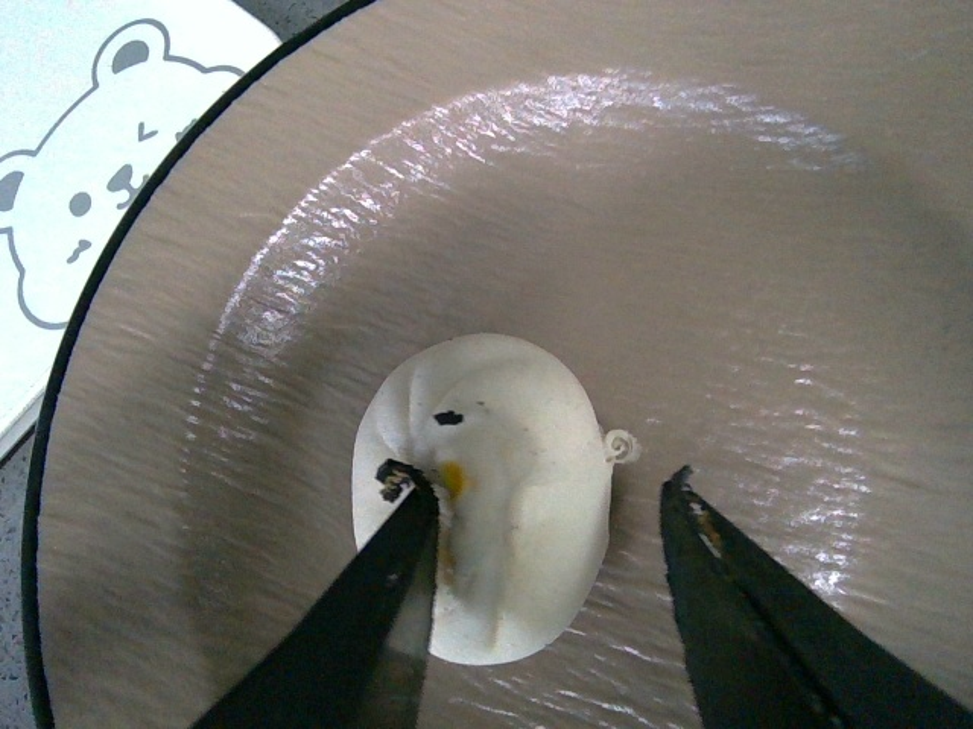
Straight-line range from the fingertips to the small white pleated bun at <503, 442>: 1.5 centimeters.
